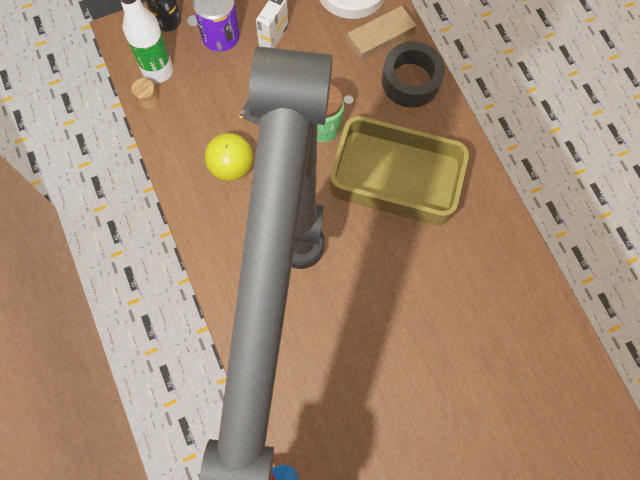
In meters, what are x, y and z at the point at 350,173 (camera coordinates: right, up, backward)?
(0.055, 0.121, -1.211)

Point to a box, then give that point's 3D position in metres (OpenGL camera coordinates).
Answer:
(272, 23), at (-0.087, 0.395, -1.215)

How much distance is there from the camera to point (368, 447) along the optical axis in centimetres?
107.3

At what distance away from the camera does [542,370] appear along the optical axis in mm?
1114

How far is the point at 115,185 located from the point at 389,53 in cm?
105.9

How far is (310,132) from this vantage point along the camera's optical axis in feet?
1.987

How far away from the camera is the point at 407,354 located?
44.02 inches

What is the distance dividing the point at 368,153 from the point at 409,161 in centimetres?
7.6

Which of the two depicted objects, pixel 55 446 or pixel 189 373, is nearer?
pixel 55 446

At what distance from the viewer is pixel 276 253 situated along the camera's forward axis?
0.613m

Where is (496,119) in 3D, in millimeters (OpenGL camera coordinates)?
(547, 373, -2064)

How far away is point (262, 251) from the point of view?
0.611m

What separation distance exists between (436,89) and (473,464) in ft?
2.155

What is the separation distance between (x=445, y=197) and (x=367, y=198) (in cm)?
15.0

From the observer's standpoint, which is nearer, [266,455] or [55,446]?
[266,455]

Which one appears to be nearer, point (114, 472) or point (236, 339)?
point (236, 339)

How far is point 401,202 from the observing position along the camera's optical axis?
1.143 m

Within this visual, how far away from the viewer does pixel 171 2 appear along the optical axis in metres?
1.231
